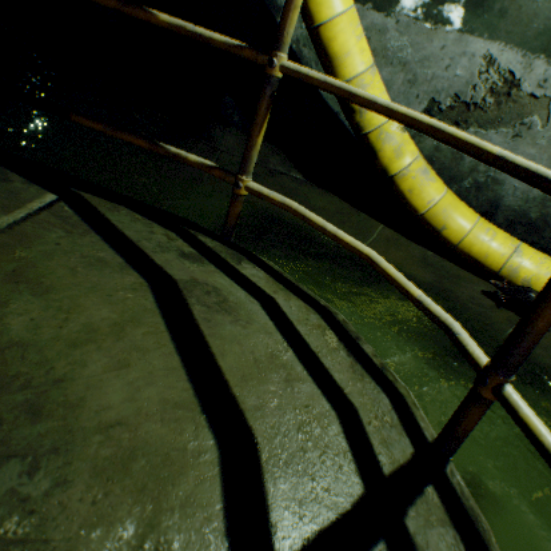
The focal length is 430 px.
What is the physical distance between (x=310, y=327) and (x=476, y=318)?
9.42 feet

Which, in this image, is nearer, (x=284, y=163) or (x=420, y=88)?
(x=420, y=88)

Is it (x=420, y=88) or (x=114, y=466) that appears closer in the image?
(x=114, y=466)

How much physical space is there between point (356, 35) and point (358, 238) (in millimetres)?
1860

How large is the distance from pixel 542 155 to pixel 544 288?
145 inches

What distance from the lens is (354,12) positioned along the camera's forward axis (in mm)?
3358

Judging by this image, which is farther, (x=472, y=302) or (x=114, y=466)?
(x=472, y=302)

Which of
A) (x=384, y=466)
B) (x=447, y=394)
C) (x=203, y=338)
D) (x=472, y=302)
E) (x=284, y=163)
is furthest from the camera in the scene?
(x=284, y=163)

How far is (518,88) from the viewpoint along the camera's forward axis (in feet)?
12.5

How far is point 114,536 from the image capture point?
758 millimetres

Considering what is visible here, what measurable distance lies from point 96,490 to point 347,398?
2.22 feet

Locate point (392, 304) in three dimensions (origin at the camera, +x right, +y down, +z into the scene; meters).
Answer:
(1.02, 0.25, 3.66)

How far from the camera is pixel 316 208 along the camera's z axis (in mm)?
4566

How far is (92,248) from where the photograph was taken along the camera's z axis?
1.47 metres

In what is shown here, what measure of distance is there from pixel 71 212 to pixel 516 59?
4.05 meters

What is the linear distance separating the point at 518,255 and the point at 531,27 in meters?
2.01

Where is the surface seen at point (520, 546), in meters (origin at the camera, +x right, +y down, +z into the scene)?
(1.25, 1.37, 2.17)

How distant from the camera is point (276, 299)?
1.55 meters

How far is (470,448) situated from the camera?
265cm

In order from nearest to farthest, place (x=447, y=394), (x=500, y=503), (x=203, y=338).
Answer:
(x=203, y=338) → (x=500, y=503) → (x=447, y=394)

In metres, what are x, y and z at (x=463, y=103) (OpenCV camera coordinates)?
(1.85, -1.69, 4.08)

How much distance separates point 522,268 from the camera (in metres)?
3.77

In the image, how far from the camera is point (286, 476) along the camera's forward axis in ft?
3.13
